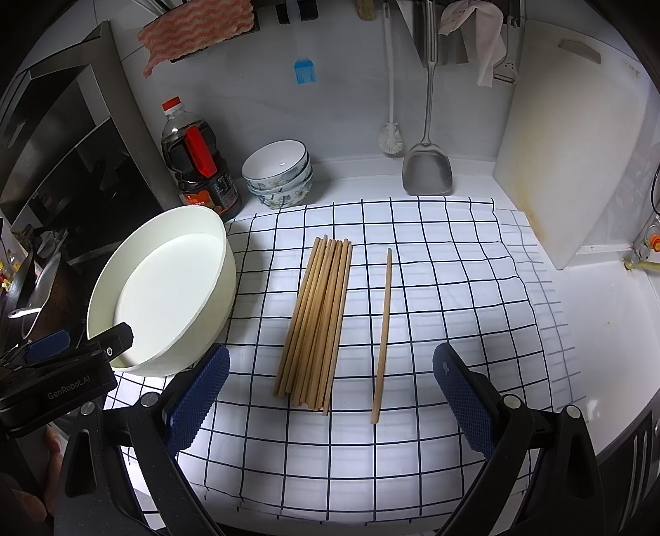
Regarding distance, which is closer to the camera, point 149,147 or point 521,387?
point 521,387

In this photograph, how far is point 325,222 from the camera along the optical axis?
0.396m

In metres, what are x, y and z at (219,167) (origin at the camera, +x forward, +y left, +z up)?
(0.381, 0.196, 0.200)

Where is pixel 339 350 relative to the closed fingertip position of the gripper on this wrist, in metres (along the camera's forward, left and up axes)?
(0.160, -0.008, -0.044)

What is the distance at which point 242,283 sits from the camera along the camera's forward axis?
361 millimetres

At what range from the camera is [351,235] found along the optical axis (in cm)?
38.7

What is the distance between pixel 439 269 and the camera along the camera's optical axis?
0.336 m

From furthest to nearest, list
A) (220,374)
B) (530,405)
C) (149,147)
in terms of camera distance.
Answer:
(149,147)
(530,405)
(220,374)

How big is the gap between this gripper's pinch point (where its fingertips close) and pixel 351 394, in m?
0.157

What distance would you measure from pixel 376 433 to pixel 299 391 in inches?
3.81

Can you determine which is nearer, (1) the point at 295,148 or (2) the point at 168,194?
(1) the point at 295,148

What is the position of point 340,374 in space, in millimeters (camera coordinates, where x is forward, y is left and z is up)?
(272, -10, -105)

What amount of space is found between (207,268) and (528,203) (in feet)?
1.881

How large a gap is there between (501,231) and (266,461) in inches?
18.61

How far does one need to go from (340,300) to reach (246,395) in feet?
0.548

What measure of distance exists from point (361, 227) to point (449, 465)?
349 mm

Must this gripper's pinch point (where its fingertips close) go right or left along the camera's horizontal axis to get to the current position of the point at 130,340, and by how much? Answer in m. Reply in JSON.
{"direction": "left", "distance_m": 0.143}

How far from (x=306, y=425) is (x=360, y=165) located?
454 mm

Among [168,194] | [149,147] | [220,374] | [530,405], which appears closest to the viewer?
[220,374]

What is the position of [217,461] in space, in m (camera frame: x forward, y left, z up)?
(0.214, 0.131, -0.206)

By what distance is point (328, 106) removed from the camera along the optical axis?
371mm

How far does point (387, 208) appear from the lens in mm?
391

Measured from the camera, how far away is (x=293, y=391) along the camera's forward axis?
26.6cm

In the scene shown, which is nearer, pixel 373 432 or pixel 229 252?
pixel 373 432

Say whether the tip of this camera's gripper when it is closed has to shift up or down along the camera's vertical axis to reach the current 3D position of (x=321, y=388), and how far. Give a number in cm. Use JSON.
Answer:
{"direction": "down", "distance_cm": 8.1}

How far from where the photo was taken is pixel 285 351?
11.57 inches

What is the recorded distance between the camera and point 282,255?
0.381 metres
